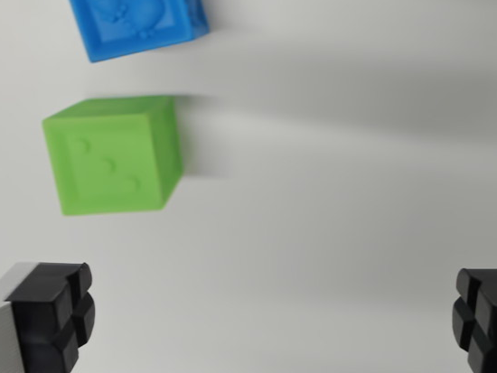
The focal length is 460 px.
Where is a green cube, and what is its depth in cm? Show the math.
Pixel: (115, 147)
Edge pixels: (51, 159), (179, 151)
Apparent size = √((179 − 51)² + (159 − 151)²) = 128 px
Real size ≈ 7.0 cm
Distance = focal length × real size / apparent size = 460 × 7.0 / 128 = 25.2 cm
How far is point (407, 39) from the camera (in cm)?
27.0
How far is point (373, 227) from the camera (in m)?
0.306
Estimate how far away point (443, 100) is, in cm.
28.1
